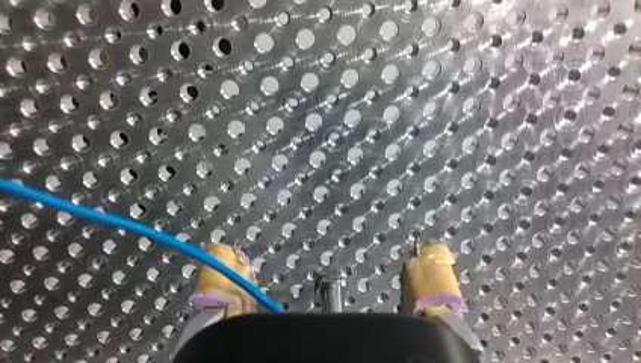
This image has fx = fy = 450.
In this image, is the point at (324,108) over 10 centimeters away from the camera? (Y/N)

Y

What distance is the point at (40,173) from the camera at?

around 23.8 centimeters

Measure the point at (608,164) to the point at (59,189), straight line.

around 29.0 centimeters

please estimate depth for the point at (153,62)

around 21.9 centimeters

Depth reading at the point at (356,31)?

around 21.5 centimeters

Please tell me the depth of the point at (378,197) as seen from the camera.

around 24.6 centimeters

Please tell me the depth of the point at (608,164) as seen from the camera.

around 24.2 centimeters

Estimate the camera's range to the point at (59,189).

around 24.2 centimeters

